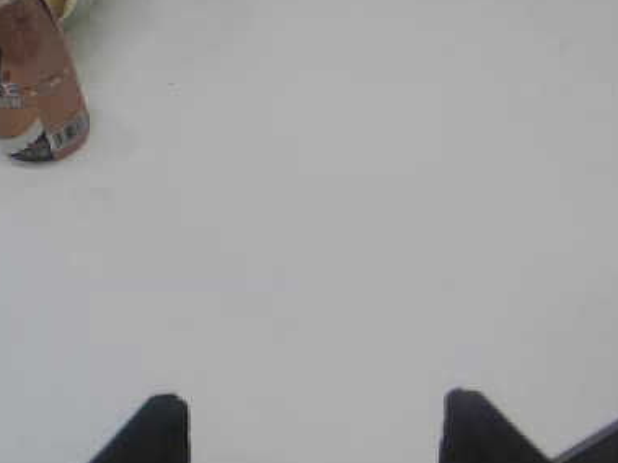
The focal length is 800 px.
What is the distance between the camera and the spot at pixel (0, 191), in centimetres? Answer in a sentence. In camera coordinates, the spot at pixel (0, 191) has a depth of 48.1 cm.
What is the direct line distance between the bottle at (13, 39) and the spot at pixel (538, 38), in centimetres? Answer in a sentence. The straight-line distance between the bottle at (13, 39) and the spot at pixel (538, 38) is 34.7 cm.
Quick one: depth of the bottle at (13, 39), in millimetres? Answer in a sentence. Measured from the camera, the bottle at (13, 39) is 428 mm away.
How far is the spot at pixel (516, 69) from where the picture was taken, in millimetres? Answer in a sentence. From where the picture was taken, the spot at pixel (516, 69) is about 546 mm away.
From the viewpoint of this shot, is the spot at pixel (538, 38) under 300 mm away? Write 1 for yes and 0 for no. 0
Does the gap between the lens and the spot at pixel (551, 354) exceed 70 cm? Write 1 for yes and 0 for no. 0
